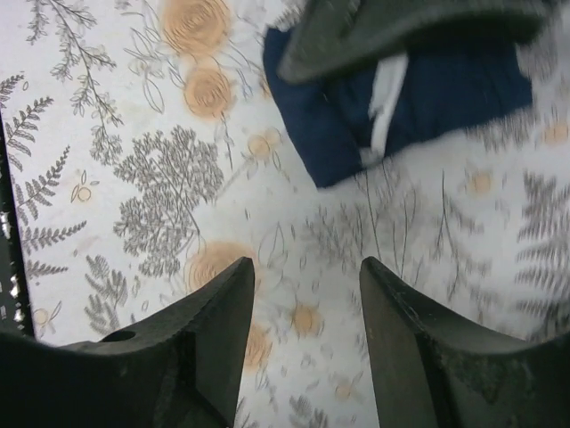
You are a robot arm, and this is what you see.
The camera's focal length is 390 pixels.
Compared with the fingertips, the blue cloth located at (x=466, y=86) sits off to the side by 3.6 inches to the right.
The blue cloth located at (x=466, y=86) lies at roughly 8.6 inches from the camera.
